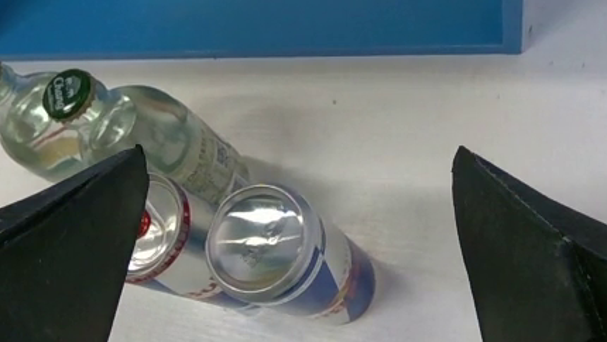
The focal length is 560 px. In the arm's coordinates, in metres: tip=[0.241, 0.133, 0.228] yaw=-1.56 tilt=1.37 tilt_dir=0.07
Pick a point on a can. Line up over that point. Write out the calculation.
Can: at (281, 257)
Where the gripper would land: (427, 289)
Gap right in the picture ≈ -0.039 m
Gap up in the picture ≈ -0.006 m (as if seen from straight overhead; perspective puts the point's pixel above the landing spot)
Picture right, in the arm's axes = (cos(yaw), sin(yaw)) = (cos(-1.56), sin(-1.56)) = (0.011, -1.000)
Picture up, in the arm's axes = (-sin(yaw), cos(yaw)) = (1.000, 0.011)
Move = gap right * picture right + gap up * picture up = -0.039 * (0.011, -1.000) + (-0.006) * (1.000, 0.011) = (-0.006, 0.039) m
Target = tip + move = (0.241, 0.133) + (-0.006, 0.039) = (0.235, 0.172) m
Distance to move = sqrt((-0.006)^2 + 0.039^2) = 0.039 m
Lined up already (within 0.02 m)? 0.039 >= 0.02, so no
